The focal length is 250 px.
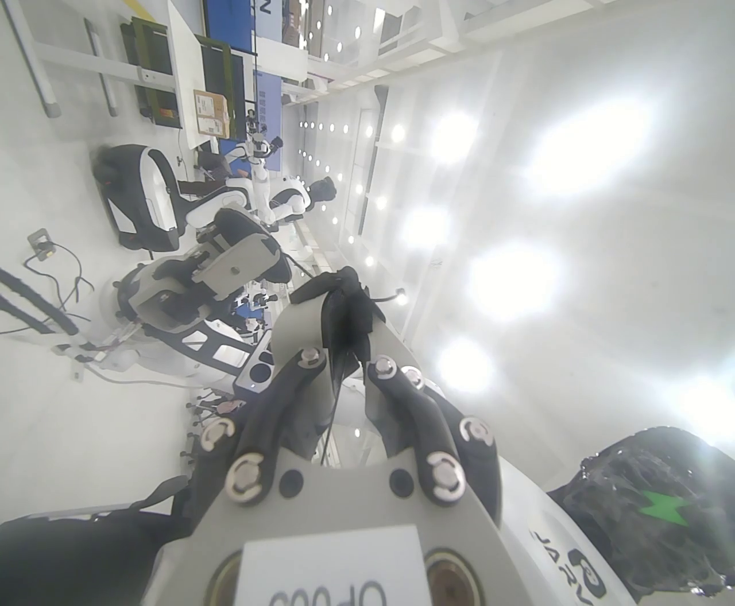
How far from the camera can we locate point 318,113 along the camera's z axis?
733.2 cm

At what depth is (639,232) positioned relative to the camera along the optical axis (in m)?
2.629

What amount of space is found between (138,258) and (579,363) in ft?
15.501

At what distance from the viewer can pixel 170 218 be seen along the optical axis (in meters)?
1.844

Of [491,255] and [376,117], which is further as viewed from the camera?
[376,117]

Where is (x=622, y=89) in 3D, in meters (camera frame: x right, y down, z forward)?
(2.814, -2.218, 2.679)

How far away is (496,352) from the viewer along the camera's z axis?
13.174 feet

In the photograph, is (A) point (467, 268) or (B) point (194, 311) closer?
(B) point (194, 311)

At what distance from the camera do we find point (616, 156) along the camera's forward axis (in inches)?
107.54

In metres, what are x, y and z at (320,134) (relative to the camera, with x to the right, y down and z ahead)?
(-0.972, -4.845, 7.451)

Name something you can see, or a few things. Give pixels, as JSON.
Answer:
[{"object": "zip tie", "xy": [384, 299]}]

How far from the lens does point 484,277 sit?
13.224 feet

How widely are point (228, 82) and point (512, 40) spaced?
12.722ft

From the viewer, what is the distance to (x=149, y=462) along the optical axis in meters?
2.100

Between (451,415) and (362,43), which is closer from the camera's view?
(451,415)

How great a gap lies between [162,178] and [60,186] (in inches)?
23.13

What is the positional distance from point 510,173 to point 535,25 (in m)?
1.837

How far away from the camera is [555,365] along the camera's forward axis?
3.359 m
